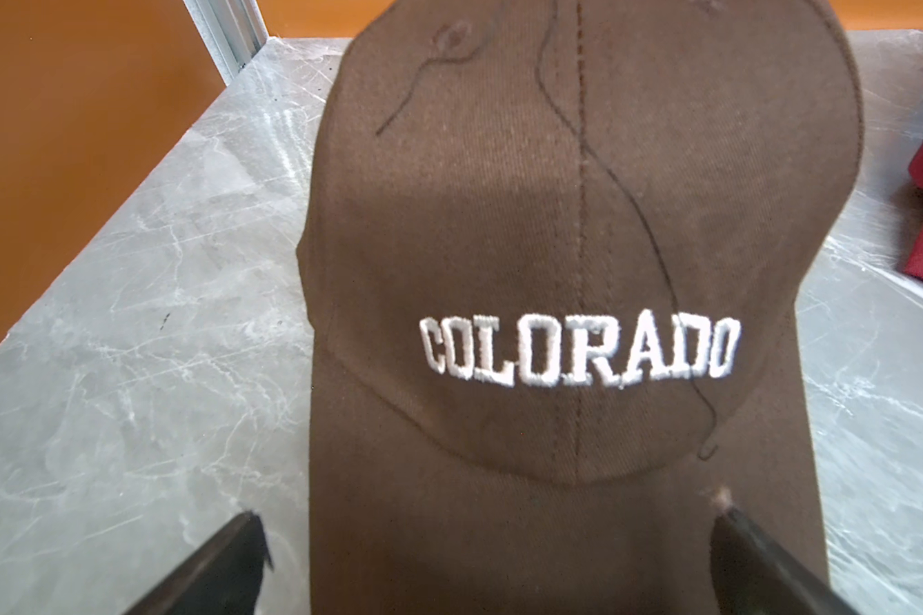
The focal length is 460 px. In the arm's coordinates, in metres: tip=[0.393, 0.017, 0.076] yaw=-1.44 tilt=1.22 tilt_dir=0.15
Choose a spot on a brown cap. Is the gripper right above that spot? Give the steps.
Brown cap: pixel (585, 167)
Where the gripper would land: (496, 565)
Offset right in the image ≈ 0.020 m
Offset up in the image ≈ 0.045 m
Image right, in the arm's axes = (cos(yaw), sin(yaw)) = (cos(-1.44), sin(-1.44)) = (0.130, -0.991)
Image up, in the arm's axes = (-sin(yaw), cos(yaw)) = (0.991, 0.130)
Move = offset right · image right + offset up · image up = 0.020 · (0.130, -0.991) + 0.045 · (0.991, 0.130) = (0.047, -0.014) m
Goal = tip + move = (0.393, 0.017) + (0.047, -0.014) = (0.440, 0.003) m
Distance to move = √(0.047² + (-0.014)²) = 0.049 m
Lined up (within 0.02 m)? 0.049 ≥ 0.02, so no
